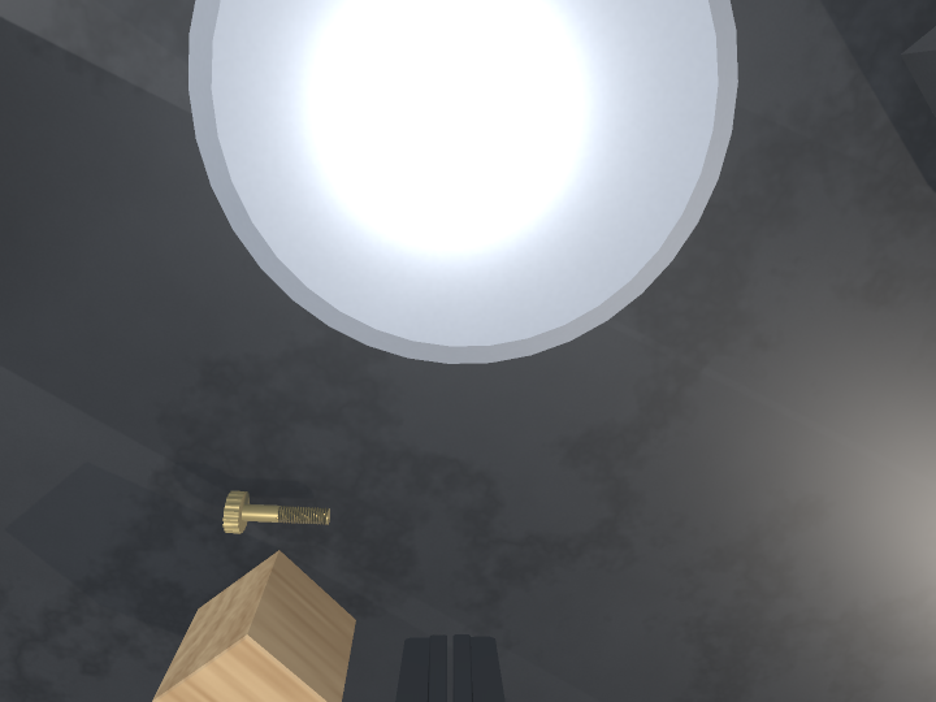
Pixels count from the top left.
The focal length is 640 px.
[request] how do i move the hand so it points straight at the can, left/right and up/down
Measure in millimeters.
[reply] right by 2mm and up by 66mm
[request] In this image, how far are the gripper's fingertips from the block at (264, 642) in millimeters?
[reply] about 139mm
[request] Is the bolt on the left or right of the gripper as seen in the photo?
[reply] left
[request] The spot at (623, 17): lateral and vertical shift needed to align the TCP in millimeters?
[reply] right by 20mm and up by 81mm
